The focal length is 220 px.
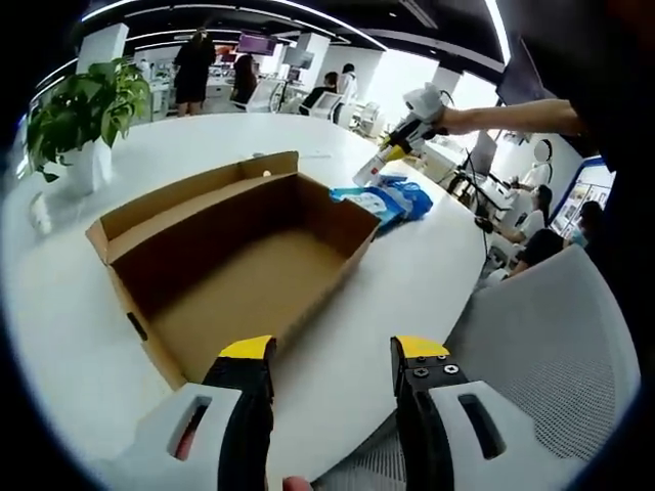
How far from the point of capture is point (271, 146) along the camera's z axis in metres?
0.60

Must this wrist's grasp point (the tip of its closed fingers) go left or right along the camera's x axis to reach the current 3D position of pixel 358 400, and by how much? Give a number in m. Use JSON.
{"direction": "right", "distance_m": 0.028}

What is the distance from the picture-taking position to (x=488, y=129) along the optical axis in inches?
12.83

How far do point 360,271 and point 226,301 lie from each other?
7.98 inches

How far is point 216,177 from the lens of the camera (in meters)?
0.34

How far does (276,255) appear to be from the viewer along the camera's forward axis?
0.991 ft

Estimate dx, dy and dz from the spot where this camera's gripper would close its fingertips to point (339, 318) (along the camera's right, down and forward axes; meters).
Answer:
(0.007, 0.046, 0.140)

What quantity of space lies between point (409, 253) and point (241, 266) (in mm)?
312

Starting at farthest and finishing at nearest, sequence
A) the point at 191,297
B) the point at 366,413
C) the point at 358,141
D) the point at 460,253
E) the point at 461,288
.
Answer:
the point at 358,141 → the point at 460,253 → the point at 461,288 → the point at 191,297 → the point at 366,413

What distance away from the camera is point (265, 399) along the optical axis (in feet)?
0.21

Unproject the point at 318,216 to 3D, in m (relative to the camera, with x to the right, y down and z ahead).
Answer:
(-0.026, -0.042, 0.335)

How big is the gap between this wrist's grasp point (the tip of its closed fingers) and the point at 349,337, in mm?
141

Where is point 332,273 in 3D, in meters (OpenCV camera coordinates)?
(-0.005, 0.044, 0.309)

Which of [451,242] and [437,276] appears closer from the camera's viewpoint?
[437,276]

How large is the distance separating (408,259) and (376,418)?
0.29 meters

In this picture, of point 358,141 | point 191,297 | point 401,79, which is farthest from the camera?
point 401,79

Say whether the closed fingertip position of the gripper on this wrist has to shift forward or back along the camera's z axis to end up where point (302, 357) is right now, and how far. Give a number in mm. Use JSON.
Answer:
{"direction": "forward", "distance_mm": 87}

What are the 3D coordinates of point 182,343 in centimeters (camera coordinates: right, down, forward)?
(-16.2, 10.6, 16.7)

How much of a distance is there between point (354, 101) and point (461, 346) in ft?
15.44

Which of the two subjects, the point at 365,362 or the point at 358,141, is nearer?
the point at 365,362

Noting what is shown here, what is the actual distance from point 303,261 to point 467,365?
0.961ft

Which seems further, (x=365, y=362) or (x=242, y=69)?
(x=242, y=69)

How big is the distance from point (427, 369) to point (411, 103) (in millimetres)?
452

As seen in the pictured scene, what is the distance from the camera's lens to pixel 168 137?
495mm

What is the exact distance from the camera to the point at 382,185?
52.5 cm

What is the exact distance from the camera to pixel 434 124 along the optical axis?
36.8 cm

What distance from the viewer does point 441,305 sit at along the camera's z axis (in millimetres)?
334
